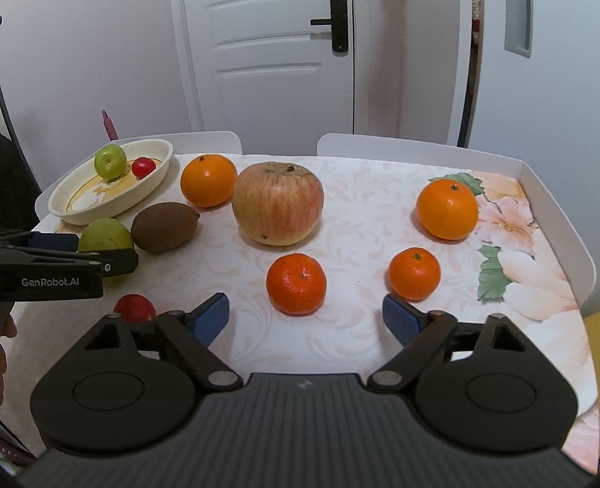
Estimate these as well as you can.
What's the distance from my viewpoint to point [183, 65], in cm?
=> 110.0 cm.
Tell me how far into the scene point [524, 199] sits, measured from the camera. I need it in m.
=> 0.256 m.
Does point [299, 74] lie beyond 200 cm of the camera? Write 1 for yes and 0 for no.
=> 0
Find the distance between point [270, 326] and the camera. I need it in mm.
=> 173 mm.
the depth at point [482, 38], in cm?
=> 24.4 cm.
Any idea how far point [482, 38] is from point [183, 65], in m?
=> 1.305 m.
